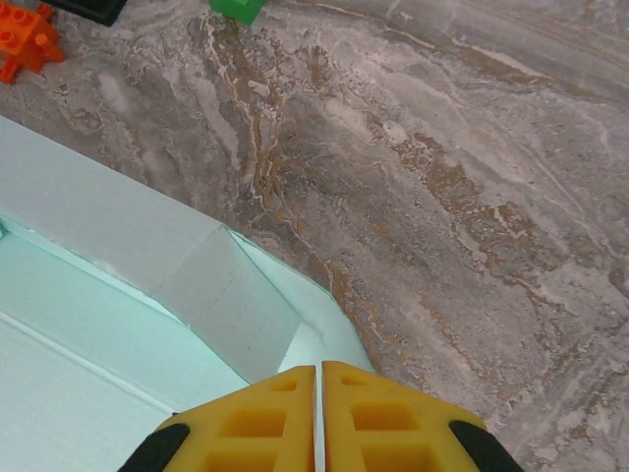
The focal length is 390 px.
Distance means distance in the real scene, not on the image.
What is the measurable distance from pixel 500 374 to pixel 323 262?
0.119m

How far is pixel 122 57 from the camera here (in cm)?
25.9

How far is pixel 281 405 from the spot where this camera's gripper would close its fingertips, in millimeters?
23

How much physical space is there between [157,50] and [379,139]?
0.163m

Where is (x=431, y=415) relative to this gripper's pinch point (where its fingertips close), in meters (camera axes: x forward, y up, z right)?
(-0.028, 0.005, 0.019)

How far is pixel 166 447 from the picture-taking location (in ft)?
0.191

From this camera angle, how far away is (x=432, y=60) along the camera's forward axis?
257mm

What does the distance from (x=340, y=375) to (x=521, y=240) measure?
0.633 ft

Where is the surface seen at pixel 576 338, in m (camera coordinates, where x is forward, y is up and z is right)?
(0.220, -0.059, 0.151)

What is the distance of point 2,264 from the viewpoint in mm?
214

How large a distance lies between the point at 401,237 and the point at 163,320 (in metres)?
0.144

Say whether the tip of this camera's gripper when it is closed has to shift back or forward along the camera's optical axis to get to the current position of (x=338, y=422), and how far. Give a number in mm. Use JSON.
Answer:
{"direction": "back", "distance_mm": 29}

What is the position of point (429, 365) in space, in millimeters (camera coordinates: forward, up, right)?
(217, -73, 65)

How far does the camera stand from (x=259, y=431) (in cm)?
7.4

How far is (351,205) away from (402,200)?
32mm

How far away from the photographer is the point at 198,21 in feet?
0.867

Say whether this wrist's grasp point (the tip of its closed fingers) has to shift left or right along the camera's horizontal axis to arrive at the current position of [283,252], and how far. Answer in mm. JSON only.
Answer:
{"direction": "left", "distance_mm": 20}

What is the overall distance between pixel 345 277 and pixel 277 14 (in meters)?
0.188

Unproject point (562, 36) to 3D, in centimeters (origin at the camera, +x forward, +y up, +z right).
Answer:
(26.1, 13.7, 16.9)

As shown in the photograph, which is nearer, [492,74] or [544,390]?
[544,390]

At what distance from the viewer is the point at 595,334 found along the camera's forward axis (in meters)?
0.220

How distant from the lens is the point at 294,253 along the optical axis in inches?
9.10

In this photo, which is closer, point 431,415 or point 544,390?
point 431,415

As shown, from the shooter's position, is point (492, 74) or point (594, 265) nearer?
point (594, 265)

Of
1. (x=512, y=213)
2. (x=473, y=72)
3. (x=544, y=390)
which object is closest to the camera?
(x=544, y=390)

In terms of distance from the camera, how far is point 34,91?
0.254m

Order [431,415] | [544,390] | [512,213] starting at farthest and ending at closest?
[512,213] > [544,390] > [431,415]
